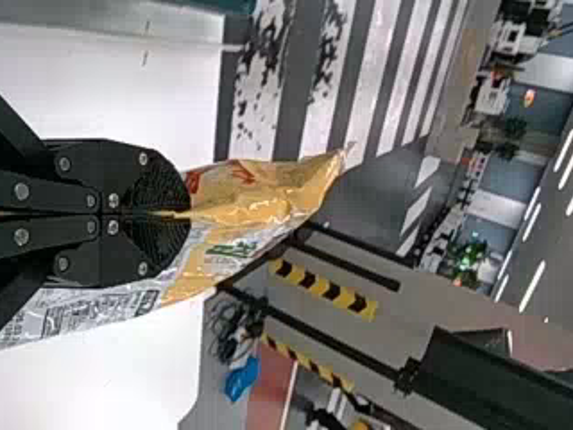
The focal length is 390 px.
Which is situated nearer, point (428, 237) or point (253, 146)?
point (253, 146)

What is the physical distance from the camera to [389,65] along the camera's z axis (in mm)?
3433

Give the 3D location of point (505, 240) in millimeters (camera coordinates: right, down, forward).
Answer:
(7849, 930, 13351)

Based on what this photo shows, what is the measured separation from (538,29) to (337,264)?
26.924ft

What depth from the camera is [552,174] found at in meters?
10.804

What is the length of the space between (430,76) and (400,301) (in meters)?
3.446

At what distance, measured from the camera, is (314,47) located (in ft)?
7.368

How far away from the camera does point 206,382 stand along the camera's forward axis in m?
2.541

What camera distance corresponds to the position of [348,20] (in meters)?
2.473

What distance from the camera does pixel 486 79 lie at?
7.689 metres

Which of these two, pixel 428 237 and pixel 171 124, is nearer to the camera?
pixel 171 124

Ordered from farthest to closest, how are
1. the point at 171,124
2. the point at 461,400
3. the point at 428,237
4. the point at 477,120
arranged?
the point at 428,237, the point at 477,120, the point at 461,400, the point at 171,124

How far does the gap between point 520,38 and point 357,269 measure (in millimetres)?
7548

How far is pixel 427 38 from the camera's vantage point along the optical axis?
410.2 cm

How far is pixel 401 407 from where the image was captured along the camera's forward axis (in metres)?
2.486

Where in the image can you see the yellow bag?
[246, 203]

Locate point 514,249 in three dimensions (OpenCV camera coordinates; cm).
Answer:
(729.7, 111.8, 1190.2)

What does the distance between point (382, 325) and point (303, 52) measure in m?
1.721
